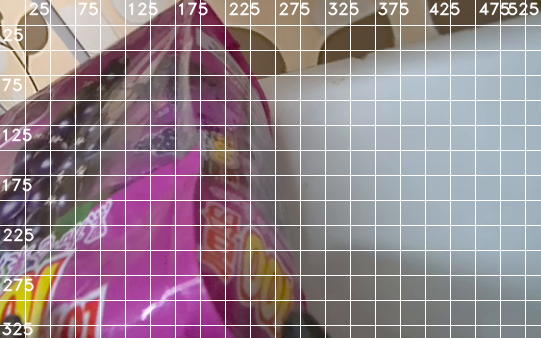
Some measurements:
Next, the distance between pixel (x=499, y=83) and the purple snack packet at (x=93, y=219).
15.3 centimeters
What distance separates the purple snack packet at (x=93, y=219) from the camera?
10.6 centimeters
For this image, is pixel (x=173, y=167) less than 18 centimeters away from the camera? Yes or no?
yes
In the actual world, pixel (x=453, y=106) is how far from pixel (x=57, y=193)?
14.7 centimeters
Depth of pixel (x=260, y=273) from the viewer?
9.7 centimeters
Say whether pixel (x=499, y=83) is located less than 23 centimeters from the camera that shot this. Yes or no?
yes
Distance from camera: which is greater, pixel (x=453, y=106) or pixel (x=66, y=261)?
pixel (x=453, y=106)
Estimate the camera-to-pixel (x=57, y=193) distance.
12.2 centimeters
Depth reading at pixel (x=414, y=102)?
19.0 centimeters
